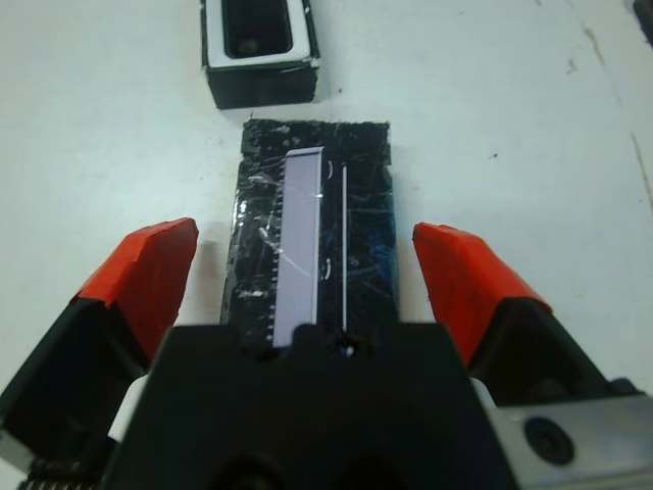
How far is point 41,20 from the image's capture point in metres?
0.184

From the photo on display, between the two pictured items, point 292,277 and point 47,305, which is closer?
point 292,277

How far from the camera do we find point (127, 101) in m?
0.164

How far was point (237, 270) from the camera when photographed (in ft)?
0.350

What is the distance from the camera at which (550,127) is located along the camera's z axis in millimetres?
154

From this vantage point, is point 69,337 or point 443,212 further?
point 443,212

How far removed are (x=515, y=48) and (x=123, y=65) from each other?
221 millimetres

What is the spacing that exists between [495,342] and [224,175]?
0.129m

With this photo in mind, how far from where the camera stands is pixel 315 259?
10.7 centimetres

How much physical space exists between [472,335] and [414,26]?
7.14 inches

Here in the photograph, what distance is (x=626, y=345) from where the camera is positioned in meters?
0.123

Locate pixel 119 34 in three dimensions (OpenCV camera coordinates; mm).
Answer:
(-110, -131, 178)

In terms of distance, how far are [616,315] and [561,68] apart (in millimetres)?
135

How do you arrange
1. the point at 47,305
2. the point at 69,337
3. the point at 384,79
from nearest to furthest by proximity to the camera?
the point at 69,337 < the point at 47,305 < the point at 384,79

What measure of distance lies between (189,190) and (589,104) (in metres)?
0.212

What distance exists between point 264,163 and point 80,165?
10.3cm

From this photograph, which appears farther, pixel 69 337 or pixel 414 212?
pixel 414 212

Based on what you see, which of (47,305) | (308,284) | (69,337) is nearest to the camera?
(69,337)

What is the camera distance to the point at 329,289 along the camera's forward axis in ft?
0.338

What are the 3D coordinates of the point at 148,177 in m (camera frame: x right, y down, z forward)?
(-0.078, -0.039, 0.151)

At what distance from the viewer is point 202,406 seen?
4.8 cm

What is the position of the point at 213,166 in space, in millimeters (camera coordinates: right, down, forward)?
(-46, -44, 151)

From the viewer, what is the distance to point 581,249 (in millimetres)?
136
